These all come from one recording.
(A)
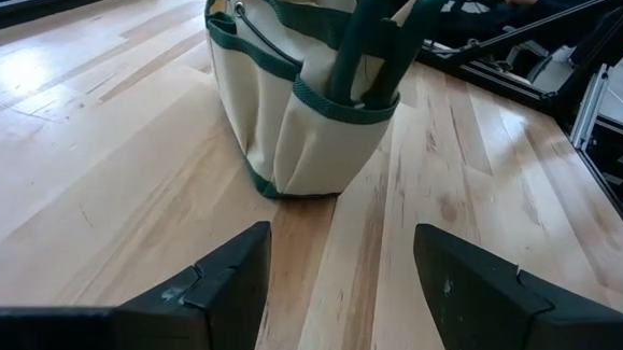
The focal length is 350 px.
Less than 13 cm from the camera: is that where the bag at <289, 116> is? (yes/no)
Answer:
No
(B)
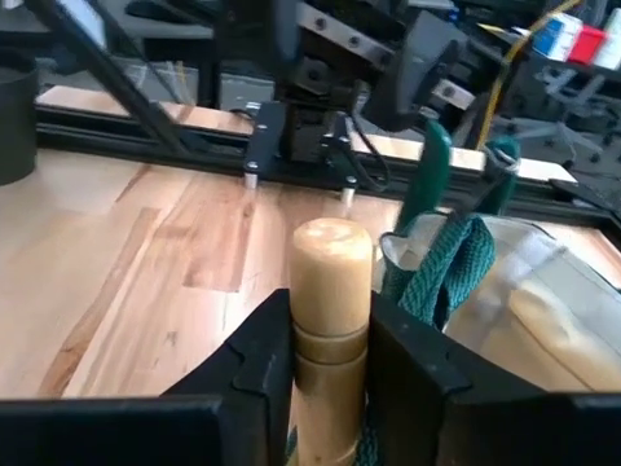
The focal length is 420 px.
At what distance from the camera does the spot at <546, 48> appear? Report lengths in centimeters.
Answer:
I'd say 185.4 cm.
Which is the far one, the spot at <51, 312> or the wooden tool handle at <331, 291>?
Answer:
I'd go with the spot at <51, 312>.
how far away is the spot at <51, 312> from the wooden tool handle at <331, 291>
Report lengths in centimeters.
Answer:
~26.3 cm
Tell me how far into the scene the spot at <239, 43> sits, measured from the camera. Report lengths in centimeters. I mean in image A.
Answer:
About 23.7 cm from the camera.
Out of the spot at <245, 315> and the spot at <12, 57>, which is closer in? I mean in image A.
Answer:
The spot at <245, 315> is closer.
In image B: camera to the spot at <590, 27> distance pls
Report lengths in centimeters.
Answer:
Its depth is about 182.6 cm.
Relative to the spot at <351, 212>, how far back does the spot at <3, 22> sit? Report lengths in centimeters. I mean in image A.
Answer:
Roughly 5.0 cm.
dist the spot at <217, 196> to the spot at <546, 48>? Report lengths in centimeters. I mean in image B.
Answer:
197.3 cm or so.
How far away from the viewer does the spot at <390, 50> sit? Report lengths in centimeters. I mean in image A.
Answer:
The camera is 19.2 cm from the spot at <390, 50>.
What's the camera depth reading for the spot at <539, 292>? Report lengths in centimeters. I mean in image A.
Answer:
It's about 6.3 cm away.
